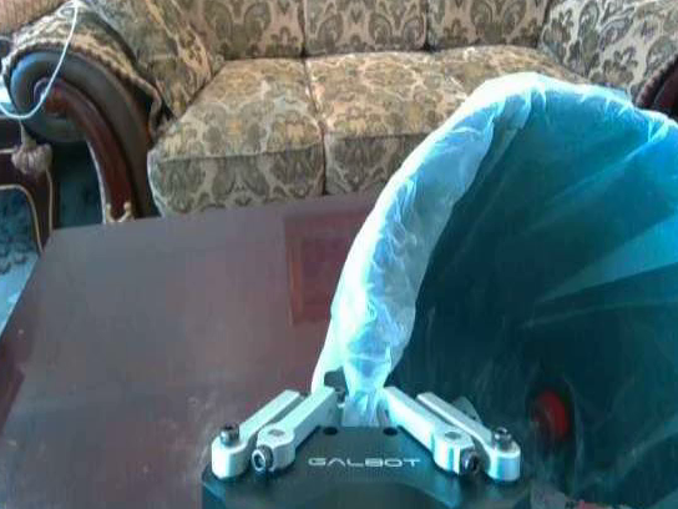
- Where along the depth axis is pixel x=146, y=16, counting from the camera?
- 1186 millimeters
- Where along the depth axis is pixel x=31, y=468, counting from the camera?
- 484 millimeters
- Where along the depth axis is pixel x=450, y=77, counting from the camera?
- 1534 millimeters
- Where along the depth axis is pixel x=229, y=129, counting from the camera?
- 1203 millimeters
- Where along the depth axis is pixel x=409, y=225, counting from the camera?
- 213 millimeters
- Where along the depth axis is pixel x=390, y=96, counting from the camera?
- 1345 millimeters
